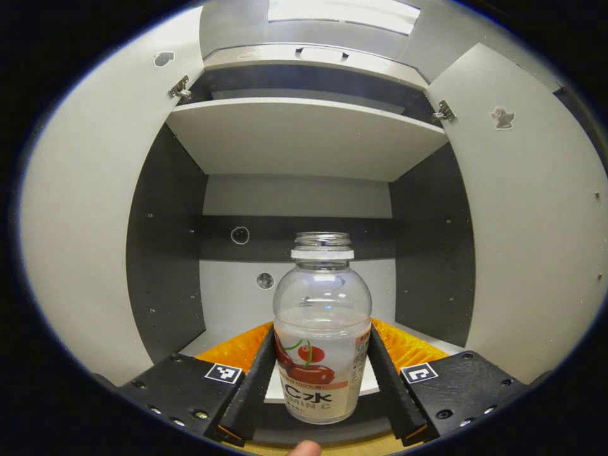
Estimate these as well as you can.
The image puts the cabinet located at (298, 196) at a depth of 46.5 cm.
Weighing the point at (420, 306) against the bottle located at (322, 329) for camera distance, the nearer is the bottle located at (322, 329).
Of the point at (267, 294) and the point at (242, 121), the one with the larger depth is the point at (267, 294).
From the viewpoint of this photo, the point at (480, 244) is 21.4 cm away.
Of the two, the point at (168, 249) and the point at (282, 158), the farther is the point at (282, 158).
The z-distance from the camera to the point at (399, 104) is 36.5 cm.
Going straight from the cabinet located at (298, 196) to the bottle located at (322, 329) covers 39.7 cm.
